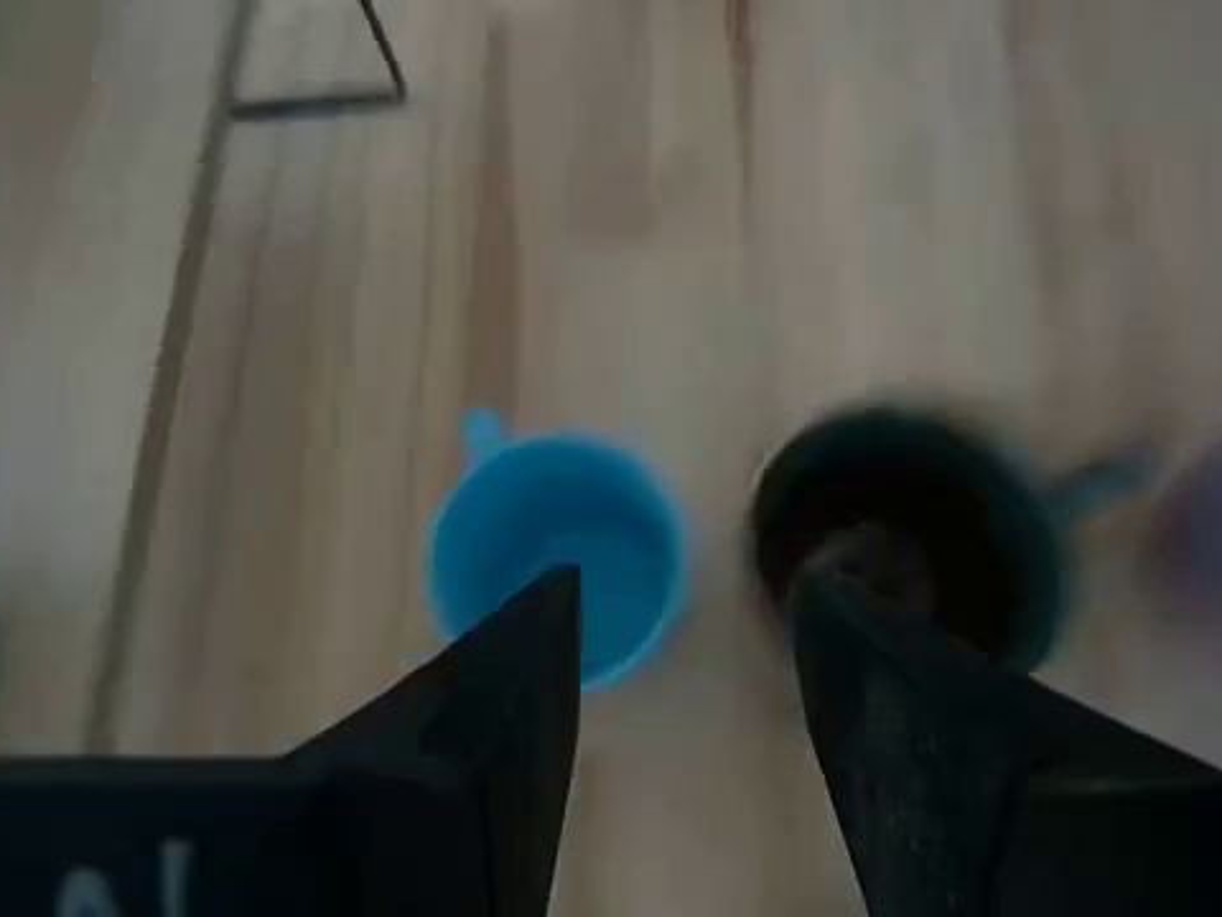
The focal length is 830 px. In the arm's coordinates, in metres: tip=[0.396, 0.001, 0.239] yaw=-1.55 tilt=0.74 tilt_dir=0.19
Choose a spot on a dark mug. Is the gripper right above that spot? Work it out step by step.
Dark mug: at (912, 520)
Spot straight below the gripper: (749, 733)
Gap right in the picture ≈ 0.069 m
Gap up in the picture ≈ 0.077 m
Picture right, in the arm's axes = (cos(yaw), sin(yaw)) = (cos(-1.55), sin(-1.55)) = (0.021, -1.000)
Picture up, in the arm's axes = (-sin(yaw), cos(yaw)) = (1.000, 0.021)
Move = gap right × picture right + gap up × picture up = 0.069 × (0.021, -1.000) + 0.077 × (1.000, 0.021) = (0.078, -0.067) m
Goal = tip + move = (0.396, 0.001) + (0.078, -0.067) = (0.474, -0.066) m
Distance to move = √(0.078² + (-0.067)²) = 0.103 m
Lined up (within 0.02 m)? 0.103 ≥ 0.02, so no
